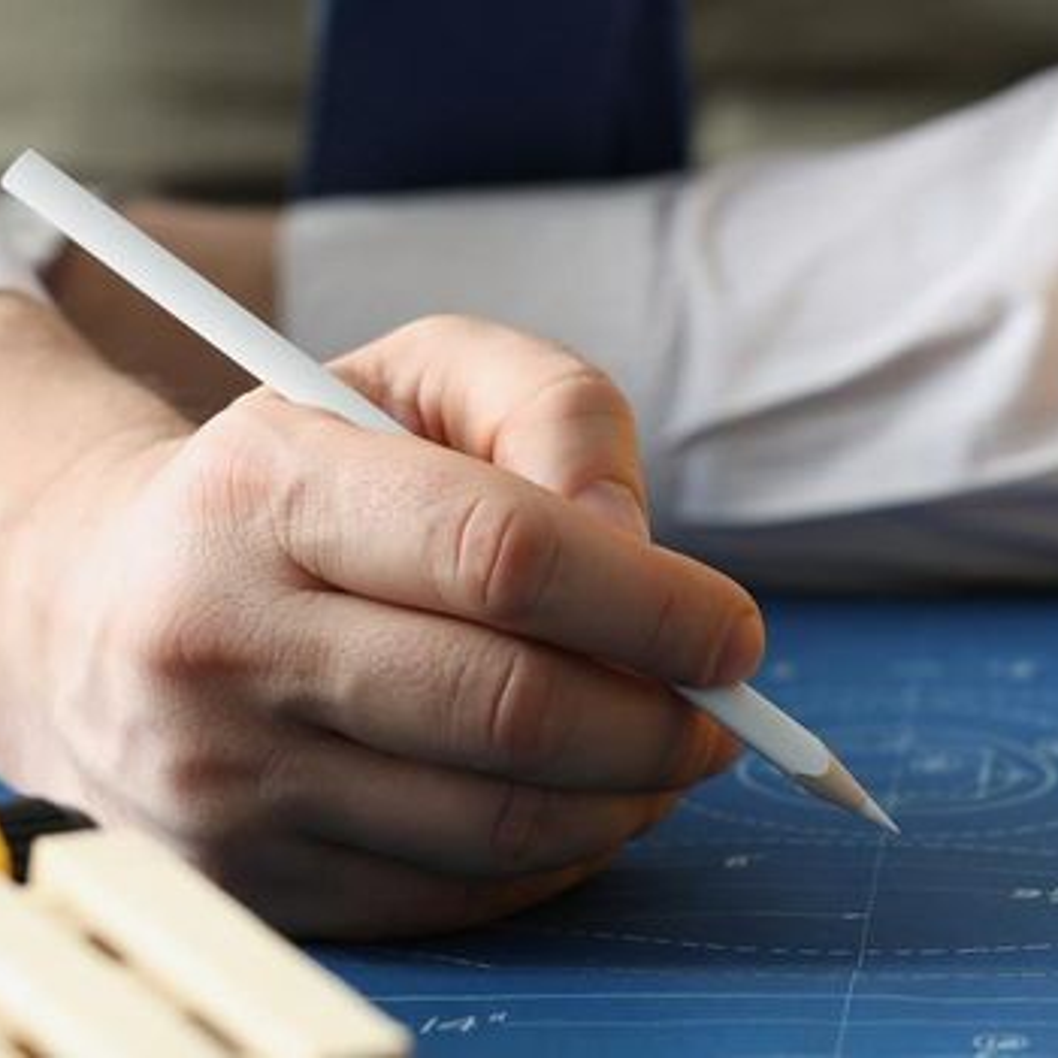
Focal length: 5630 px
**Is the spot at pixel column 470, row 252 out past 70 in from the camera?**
Nope

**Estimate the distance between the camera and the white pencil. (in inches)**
32.2 in

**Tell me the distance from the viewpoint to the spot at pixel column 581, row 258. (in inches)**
44.3 in

